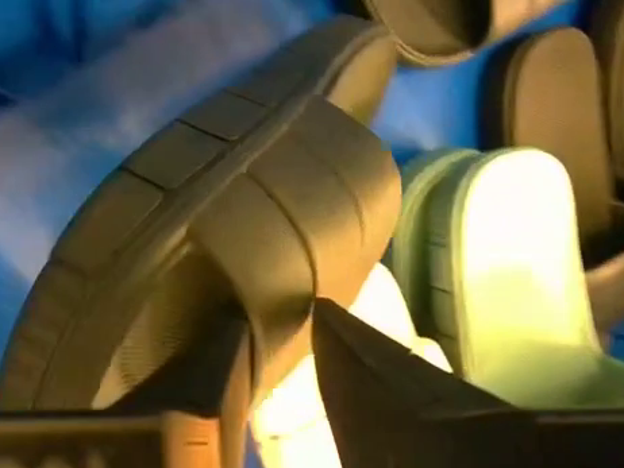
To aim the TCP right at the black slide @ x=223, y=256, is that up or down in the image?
Up
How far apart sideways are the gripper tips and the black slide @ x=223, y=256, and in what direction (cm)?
1.6 centimetres to the left
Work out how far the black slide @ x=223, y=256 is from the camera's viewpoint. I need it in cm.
Approximately 9.1 centimetres
